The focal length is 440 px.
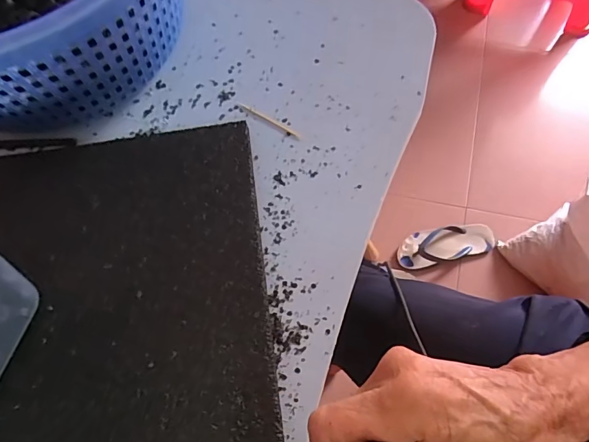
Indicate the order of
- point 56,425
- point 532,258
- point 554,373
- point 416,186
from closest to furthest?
point 554,373 < point 56,425 < point 532,258 < point 416,186

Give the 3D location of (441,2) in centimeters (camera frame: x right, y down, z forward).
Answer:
(57.5, -83.5, 172.8)

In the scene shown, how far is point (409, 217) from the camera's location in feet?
3.652

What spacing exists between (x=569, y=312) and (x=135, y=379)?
1.284 feet

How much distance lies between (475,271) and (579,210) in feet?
0.930

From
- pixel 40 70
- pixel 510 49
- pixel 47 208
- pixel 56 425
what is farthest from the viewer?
pixel 510 49

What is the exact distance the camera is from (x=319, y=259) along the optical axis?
29.2 cm

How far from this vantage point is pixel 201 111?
36.0 centimetres

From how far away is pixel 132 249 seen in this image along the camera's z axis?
29.6 cm

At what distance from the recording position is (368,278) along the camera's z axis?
49.5 cm

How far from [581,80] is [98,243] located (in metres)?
1.928

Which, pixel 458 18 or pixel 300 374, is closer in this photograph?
pixel 300 374

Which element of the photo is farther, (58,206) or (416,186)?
(416,186)

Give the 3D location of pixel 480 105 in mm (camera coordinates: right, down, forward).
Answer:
(655, -399, 1517)

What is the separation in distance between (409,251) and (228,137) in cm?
80.1

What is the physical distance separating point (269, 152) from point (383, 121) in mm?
92

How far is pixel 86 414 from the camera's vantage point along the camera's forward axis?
251mm

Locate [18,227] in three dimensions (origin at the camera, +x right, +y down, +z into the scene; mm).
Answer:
(-185, 7, 313)

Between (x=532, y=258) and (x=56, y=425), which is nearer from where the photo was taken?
(x=56, y=425)

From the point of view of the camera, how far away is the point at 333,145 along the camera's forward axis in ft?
1.094

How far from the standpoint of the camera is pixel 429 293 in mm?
463

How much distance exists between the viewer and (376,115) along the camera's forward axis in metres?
0.343

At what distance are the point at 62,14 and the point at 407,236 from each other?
934 mm
